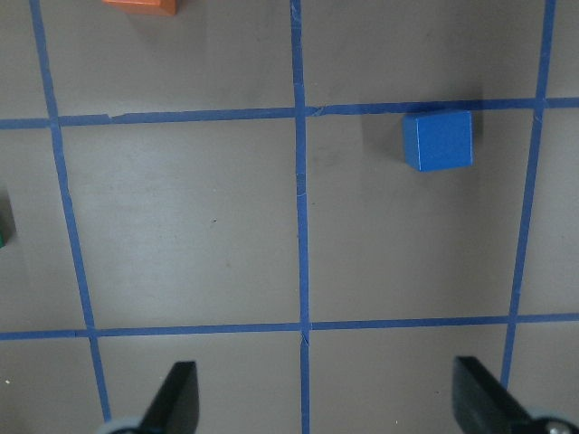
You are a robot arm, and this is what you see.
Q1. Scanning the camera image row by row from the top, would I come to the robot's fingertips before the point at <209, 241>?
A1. No.

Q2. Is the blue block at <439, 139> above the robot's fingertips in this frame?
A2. Yes.

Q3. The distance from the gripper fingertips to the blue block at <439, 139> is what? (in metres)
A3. It's 0.276 m.

